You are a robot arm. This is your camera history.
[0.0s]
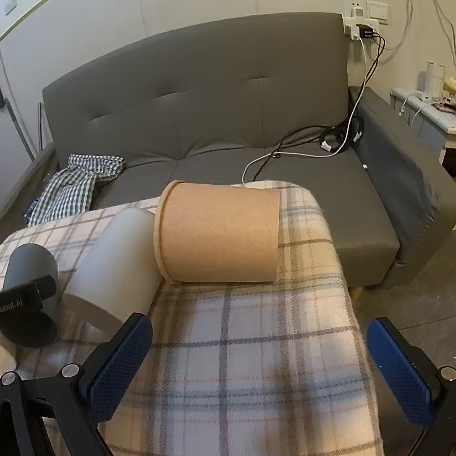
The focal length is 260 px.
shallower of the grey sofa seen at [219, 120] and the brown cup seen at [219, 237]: brown cup
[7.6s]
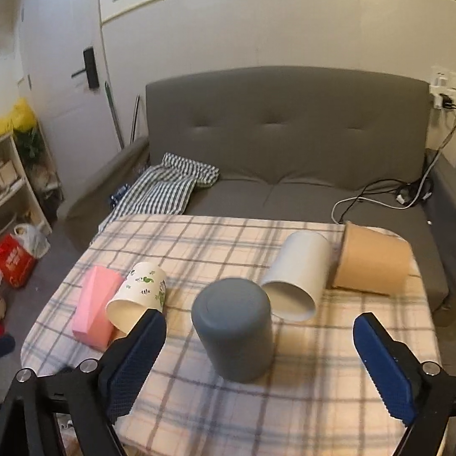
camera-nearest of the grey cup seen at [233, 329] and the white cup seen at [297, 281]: grey cup
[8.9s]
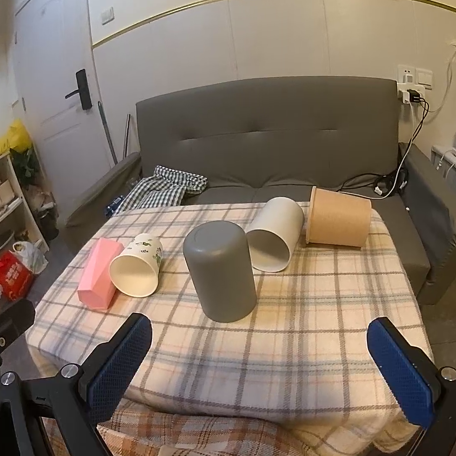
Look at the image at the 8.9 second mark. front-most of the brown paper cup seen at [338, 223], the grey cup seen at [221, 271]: grey cup
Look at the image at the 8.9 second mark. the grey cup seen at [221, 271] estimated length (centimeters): 11.5
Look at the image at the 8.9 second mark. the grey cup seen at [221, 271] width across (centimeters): 6.4
